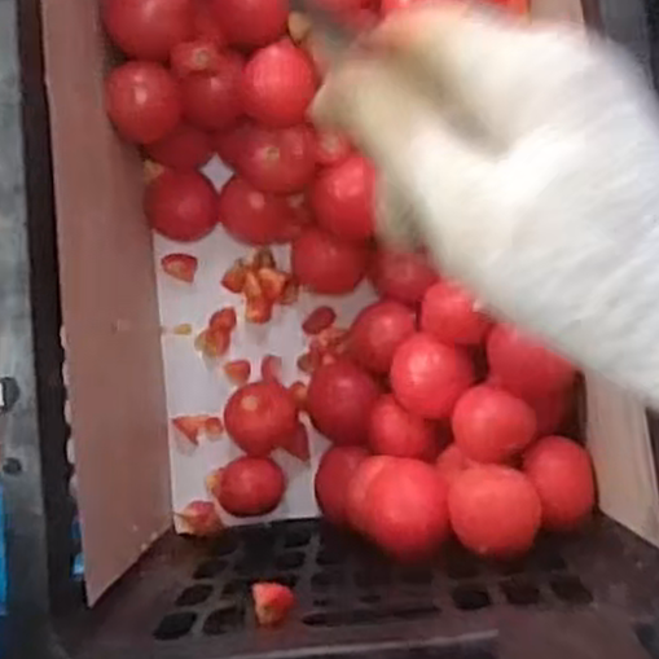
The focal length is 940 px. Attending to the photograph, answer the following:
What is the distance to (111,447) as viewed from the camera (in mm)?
610

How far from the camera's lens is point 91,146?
0.621m

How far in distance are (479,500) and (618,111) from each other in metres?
0.419

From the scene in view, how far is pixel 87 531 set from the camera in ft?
1.814

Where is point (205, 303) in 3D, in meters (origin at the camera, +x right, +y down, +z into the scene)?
(-0.104, -0.025, 0.791)

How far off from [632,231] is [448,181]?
0.152 ft

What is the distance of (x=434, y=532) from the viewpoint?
63.5cm

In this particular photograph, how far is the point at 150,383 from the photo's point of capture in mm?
746

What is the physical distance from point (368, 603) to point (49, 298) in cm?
25.1

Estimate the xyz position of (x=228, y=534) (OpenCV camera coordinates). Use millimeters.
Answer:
(-80, 157, 783)

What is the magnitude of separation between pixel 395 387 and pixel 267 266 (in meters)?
0.156

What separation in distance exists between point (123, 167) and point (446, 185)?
0.511 meters

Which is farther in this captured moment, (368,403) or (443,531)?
(368,403)

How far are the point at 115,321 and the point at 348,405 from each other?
0.196 metres

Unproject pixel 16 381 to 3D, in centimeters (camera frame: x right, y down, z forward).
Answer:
(-16.5, 2.4, 50.6)

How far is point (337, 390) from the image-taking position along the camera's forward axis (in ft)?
2.478

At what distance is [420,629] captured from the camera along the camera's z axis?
0.517 m

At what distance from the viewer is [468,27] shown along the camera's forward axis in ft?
0.763

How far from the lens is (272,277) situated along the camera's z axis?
0.772 meters
